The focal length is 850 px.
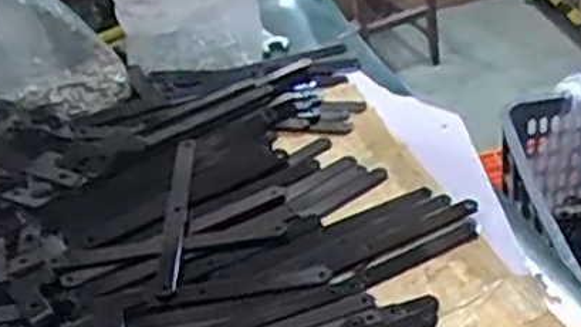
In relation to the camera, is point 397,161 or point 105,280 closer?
point 105,280

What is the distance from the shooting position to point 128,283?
68.6cm

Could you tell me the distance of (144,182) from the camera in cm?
77.7

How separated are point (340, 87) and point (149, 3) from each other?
21.4 centimetres

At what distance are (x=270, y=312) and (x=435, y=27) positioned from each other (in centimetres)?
220.8

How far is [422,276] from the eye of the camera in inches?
25.64

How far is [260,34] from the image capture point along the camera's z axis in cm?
100.5

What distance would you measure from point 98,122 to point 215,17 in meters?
0.182

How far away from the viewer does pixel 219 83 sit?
914mm

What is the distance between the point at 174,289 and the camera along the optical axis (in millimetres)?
673

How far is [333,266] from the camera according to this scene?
2.215ft

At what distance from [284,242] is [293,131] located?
0.162m

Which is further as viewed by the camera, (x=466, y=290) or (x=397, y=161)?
(x=397, y=161)

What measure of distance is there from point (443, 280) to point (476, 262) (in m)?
0.032

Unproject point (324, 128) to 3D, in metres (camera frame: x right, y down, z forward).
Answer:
(0.034, -0.034, 0.838)

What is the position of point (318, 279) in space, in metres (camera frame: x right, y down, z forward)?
(0.022, 0.092, 0.663)

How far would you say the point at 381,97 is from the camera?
2.860 ft

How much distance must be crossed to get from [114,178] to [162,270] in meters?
0.136

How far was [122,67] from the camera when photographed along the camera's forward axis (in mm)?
944

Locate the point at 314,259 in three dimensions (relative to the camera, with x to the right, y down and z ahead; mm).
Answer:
(20, 78, 683)
